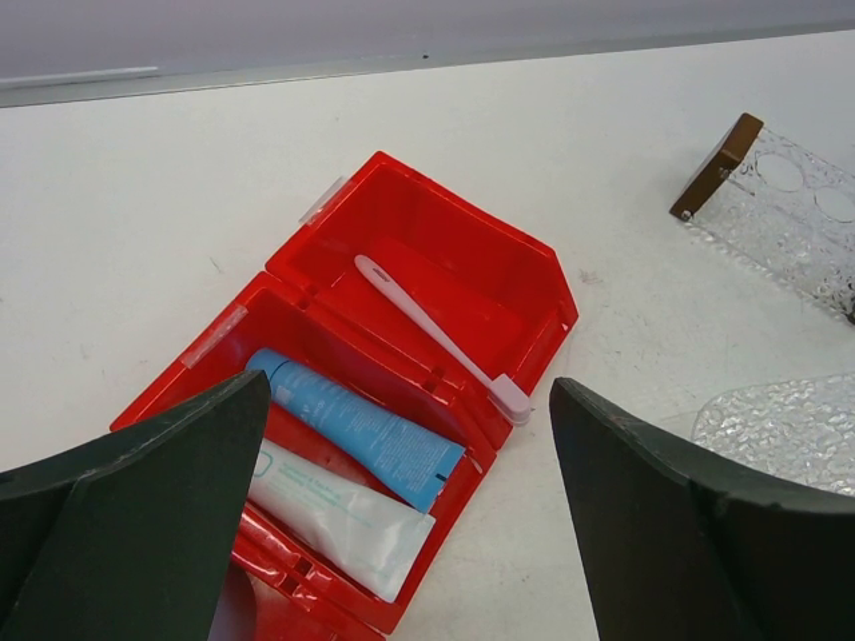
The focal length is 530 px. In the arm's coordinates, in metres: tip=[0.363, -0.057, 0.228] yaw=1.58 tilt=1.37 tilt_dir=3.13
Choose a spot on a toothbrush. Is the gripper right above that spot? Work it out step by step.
Toothbrush: at (512, 401)
Going straight down, the gripper lands at: (386, 492)
Error right in the picture ≈ 0.067 m
Error up in the picture ≈ 0.046 m
Picture right, in the arm's axes = (cos(yaw), sin(yaw)) = (cos(1.58), sin(1.58)) = (-0.009, 1.000)
Picture up, in the arm's axes = (-sin(yaw), cos(yaw)) = (-1.000, -0.009)
Move = error right × picture right + error up × picture up = 0.067 × (-0.009, 1.000) + 0.046 × (-1.000, -0.009) = (-0.047, 0.067) m
Goal = tip + move = (0.363, -0.057) + (-0.047, 0.067) = (0.316, 0.010) m
Length of the move = √((-0.047)² + 0.067²) = 0.082 m
Lined up (within 0.02 m)? 0.082 ≥ 0.02, so no
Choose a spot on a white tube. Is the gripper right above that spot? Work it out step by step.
White tube: at (372, 534)
Going straight down, the gripper lands at: (386, 492)
Error right in the picture ≈ -0.007 m
Error up in the picture ≈ -0.023 m
Picture right, in the arm's axes = (cos(yaw), sin(yaw)) = (cos(1.58), sin(1.58)) = (-0.009, 1.000)
Picture up, in the arm's axes = (-sin(yaw), cos(yaw)) = (-1.000, -0.009)
Move = error right × picture right + error up × picture up = -0.007 × (-0.009, 1.000) + (-0.023) × (-1.000, -0.009) = (0.023, -0.007) m
Goal = tip + move = (0.363, -0.057) + (0.023, -0.007) = (0.386, -0.064) m
Length of the move = √(0.023² + (-0.007)²) = 0.024 m
Lined up (within 0.02 m)? 0.024 ≥ 0.02, so no
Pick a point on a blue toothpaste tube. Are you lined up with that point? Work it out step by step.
Blue toothpaste tube: at (414, 461)
Going straight down, the gripper lands at: (386, 492)
Error right in the picture ≈ 0.015 m
Error up in the picture ≈ 0.018 m
Picture right, in the arm's axes = (cos(yaw), sin(yaw)) = (cos(1.58), sin(1.58)) = (-0.009, 1.000)
Picture up, in the arm's axes = (-sin(yaw), cos(yaw)) = (-1.000, -0.009)
Move = error right × picture right + error up × picture up = 0.015 × (-0.009, 1.000) + 0.018 × (-1.000, -0.009) = (-0.018, 0.015) m
Goal = tip + move = (0.363, -0.057) + (-0.018, 0.015) = (0.345, -0.042) m
Length of the move = √((-0.018)² + 0.015²) = 0.023 m
Lined up (within 0.02 m)? 0.023 ≥ 0.02, so no
